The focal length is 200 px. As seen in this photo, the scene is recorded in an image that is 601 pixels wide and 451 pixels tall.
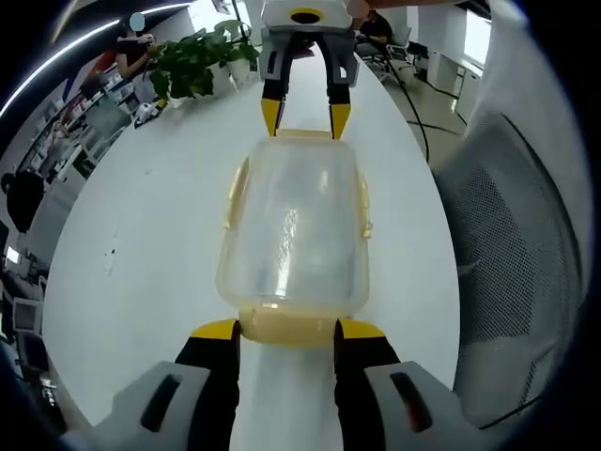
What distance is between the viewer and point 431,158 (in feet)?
4.13

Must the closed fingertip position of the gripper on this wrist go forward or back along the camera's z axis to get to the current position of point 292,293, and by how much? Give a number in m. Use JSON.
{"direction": "forward", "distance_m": 0.029}

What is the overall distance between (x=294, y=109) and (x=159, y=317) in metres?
0.48

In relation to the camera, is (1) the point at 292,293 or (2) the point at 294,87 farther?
(2) the point at 294,87

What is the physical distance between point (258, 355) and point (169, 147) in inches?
20.05

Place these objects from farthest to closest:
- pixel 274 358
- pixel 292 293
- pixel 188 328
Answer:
pixel 188 328, pixel 274 358, pixel 292 293

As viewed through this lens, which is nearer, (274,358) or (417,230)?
(274,358)

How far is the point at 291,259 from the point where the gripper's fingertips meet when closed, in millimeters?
49

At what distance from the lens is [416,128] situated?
4.759ft

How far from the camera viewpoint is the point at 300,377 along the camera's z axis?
16.6 cm

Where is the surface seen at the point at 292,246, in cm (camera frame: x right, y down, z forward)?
(-0.3, 1.6, 17.2)

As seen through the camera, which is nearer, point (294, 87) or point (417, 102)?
point (294, 87)

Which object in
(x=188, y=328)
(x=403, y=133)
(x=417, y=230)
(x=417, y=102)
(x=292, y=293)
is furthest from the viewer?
(x=417, y=102)

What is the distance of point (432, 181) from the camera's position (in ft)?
0.88

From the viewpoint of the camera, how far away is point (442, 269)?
200 millimetres

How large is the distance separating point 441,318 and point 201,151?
50.6 centimetres

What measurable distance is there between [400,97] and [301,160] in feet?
8.27

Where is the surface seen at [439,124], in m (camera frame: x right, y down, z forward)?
(1.515, -1.096, 1.493)

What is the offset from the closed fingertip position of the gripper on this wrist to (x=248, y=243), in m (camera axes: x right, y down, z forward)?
(-0.040, -0.036, 0.049)

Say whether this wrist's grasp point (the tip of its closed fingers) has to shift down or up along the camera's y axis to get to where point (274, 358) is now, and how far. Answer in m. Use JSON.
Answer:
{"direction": "down", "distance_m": 0.089}

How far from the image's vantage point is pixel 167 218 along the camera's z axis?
0.29m

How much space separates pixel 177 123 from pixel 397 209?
646mm

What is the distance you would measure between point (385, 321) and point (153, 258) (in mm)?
338

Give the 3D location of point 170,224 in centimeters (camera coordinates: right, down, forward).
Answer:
(-21.0, -0.6, 28.5)

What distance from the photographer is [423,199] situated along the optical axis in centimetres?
25.3

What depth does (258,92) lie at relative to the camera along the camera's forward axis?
495 mm

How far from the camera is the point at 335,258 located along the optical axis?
166 millimetres
